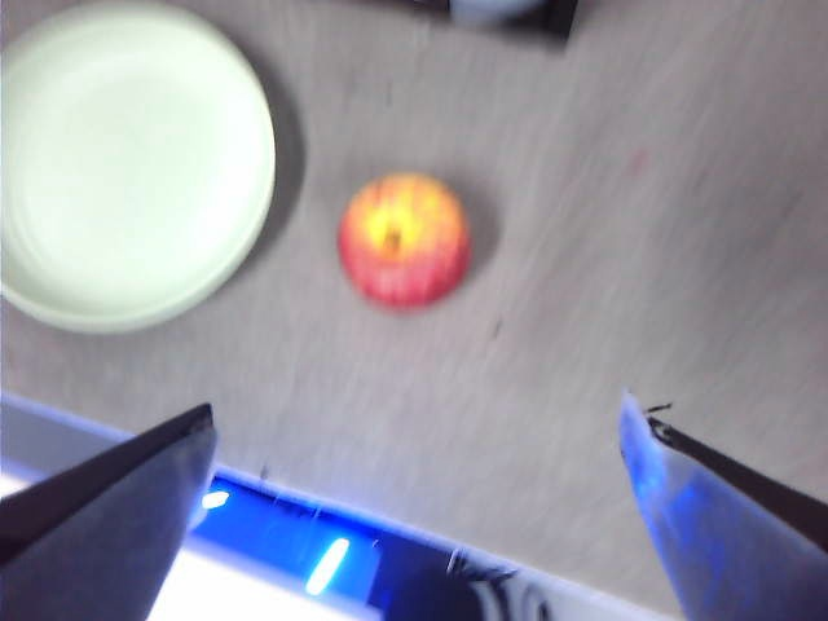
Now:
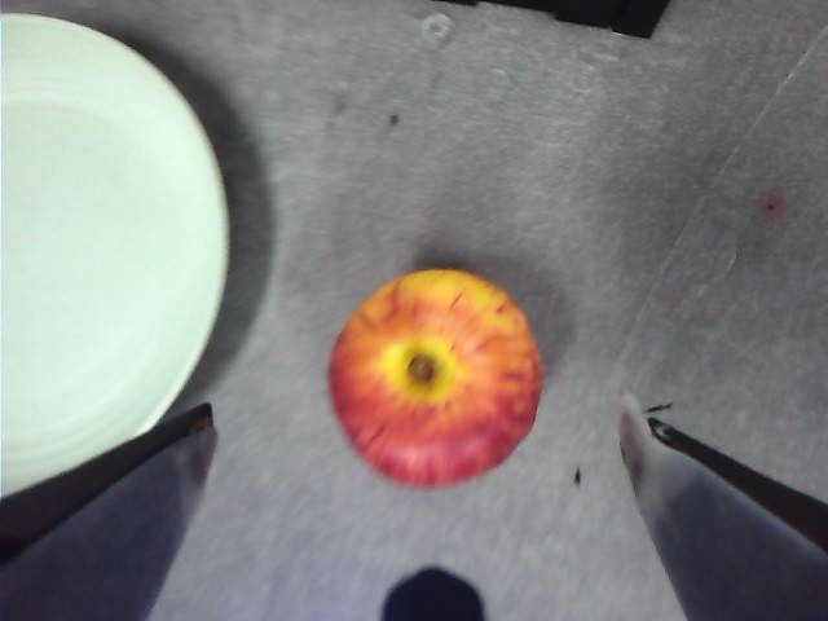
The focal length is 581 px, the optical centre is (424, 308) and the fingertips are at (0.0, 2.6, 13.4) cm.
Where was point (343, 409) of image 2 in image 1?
[344, 252]
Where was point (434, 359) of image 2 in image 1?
[401, 228]
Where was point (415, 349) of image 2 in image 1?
[390, 221]
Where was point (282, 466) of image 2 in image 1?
[304, 307]
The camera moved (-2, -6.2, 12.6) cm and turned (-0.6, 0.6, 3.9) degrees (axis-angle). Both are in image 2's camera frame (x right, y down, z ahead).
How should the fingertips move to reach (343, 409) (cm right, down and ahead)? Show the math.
In image 1: (344, 252)
Lens distortion: small
With the camera's turn undone = (344, 252) rotated by (0.6, -0.6, -3.9) degrees = (334, 252)
Shift in y = 252 - 409 = -157 px
Pixels from centre = 252 - 308 = -56 px
Depth = (focal length × move down - pixels from centre × move ahead) / shift = (581 × (-6.2) - (-56) × 12.6) / (-157) = (-3602.2 - (-705.6)) / (-157) = -2896.6 / (-157) = 18.4 cm
Right of the camera = (x - centre x) × depth / focal length = (343 - 424) × 18.4 / 581 = -2.6 cm
Down from the camera = (y - centre y) × depth / focal length = (409 - 308) × 18.4 / 581 = 3.2 cm
Offset = (right, down, depth) - fingertips = (-2.6, 3.2, 18.4) - (0.0, 2.6, 13.4) = (-2.6, 0.6, 5.0) cm
If I closed now, would that point be between the fingertips? no
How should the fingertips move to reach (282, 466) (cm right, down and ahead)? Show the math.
In image 1: (304, 307)
Lens distortion: small
With the camera's turn undone = (304, 307) rotated by (0.6, -0.6, -3.9) degrees = (298, 309)
Shift in y = 309 - 466 = -157 px
Pixels from centre = 309 - 308 = 1 px
Depth = (focal length × move down - pixels from centre × move ahead) / shift = (581 × (-6.2) - 1 × 12.6) / (-157) = (-3602.2 - 12.6) / (-157) = -3614.8 / (-157) = 23.0 cm
Right of the camera = (x - centre x) × depth / focal length = (282 - 424) × 23.0 / 581 = -5.6 cm
Down from the camera = (y - centre y) × depth / focal length = (466 - 308) × 23.0 / 581 = 6.3 cm
Offset = (right, down, depth) - fingertips = (-5.6, 6.3, 23.0) - (0.0, 2.6, 13.4) = (-5.6, 3.7, 9.6) cm
If I closed now, would that point be between the fingertips? no
